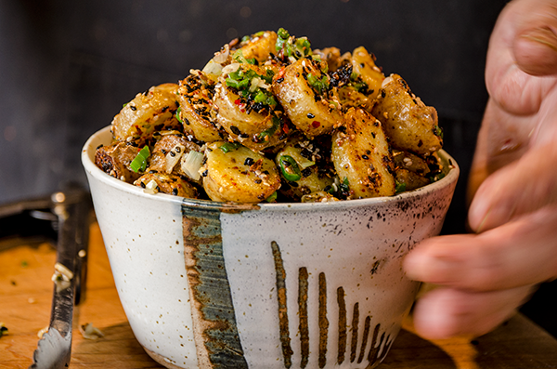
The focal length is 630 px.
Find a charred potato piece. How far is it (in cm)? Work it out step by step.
Position in the image: (363, 156)
Endpoints: (350, 109), (375, 196)
Size in the image = sqrt((375 - 350)^2 + (196 - 109)^2) = 91 px
Real size ≈ 3.7 cm
Distance = focal length * real size / size in the image = 630 * 3.7 / 91 = 25.6 cm
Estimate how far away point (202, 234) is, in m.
0.250
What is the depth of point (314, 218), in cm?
24.5
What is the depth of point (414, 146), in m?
0.283
